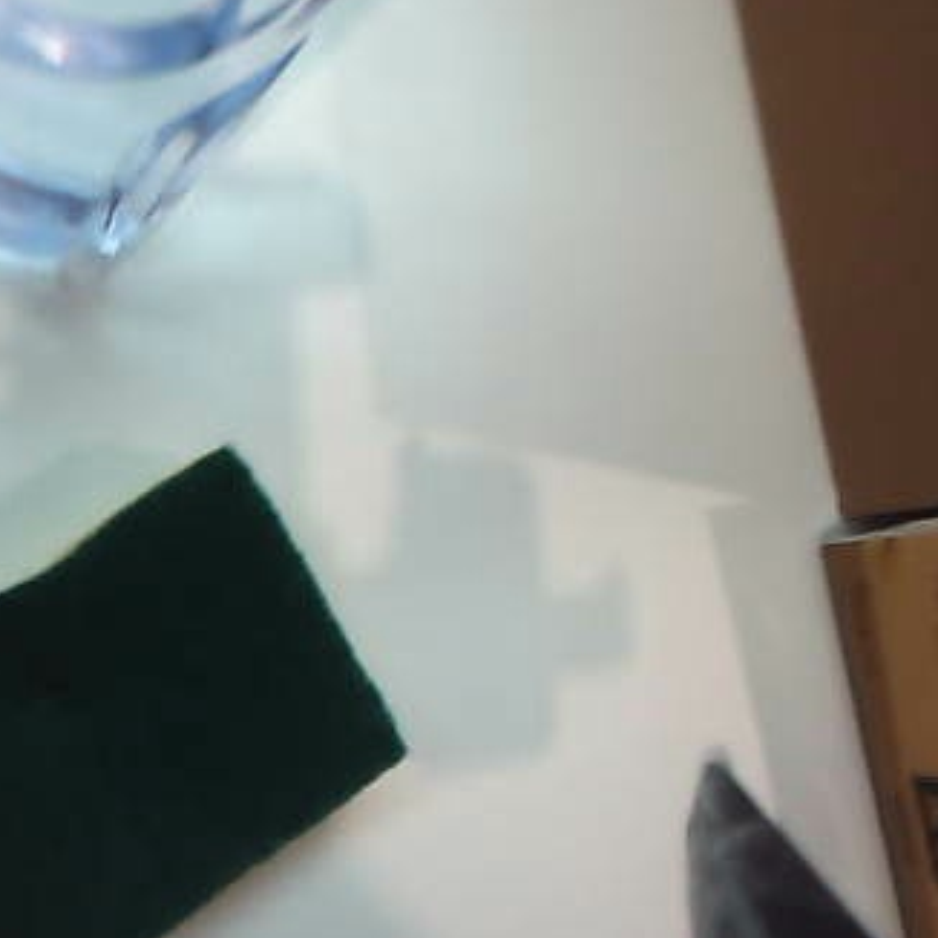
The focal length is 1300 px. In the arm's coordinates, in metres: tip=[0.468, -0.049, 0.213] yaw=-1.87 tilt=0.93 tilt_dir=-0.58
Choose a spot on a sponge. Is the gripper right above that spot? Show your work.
Sponge: pixel (119, 729)
Where the gripper would land: (49, 798)
Gap right in the image ~ 0.011 m
Gap up in the image ~ 0.012 m
Image right, in the arm's axes = (cos(yaw), sin(yaw)) = (cos(-1.87), sin(-1.87)) = (-0.295, -0.956)
Image up, in the arm's axes = (-sin(yaw), cos(yaw)) = (0.956, -0.295)
Move = gap right * image right + gap up * image up = 0.011 * (-0.295, -0.956) + 0.012 * (0.956, -0.295) = (0.008, -0.014) m
Target = tip + move = (0.468, -0.049) + (0.008, -0.014) = (0.476, -0.063) m
Length of the move = sqrt(0.008**2 + (-0.014)**2) = 0.016 m
Lined up (within 0.02 m)? 0.016 < 0.02, so yes
